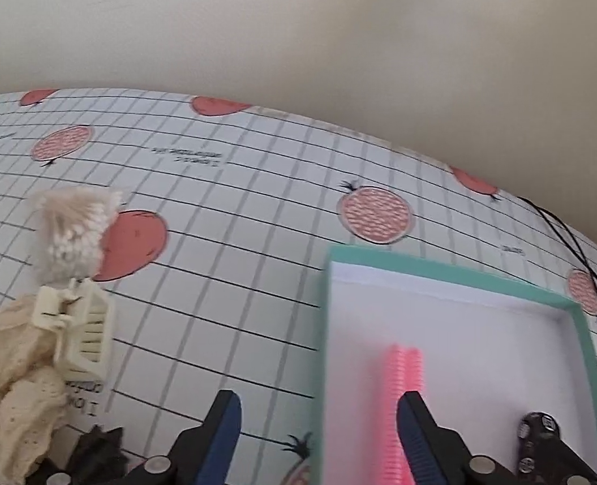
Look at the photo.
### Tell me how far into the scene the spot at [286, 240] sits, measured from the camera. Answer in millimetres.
249mm.

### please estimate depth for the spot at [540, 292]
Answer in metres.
0.229m.

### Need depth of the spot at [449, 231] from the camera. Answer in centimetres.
29.0cm.

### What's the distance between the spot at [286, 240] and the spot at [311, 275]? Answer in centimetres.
3.3cm.

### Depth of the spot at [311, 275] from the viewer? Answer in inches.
9.2in.

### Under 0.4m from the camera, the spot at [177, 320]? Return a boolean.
True

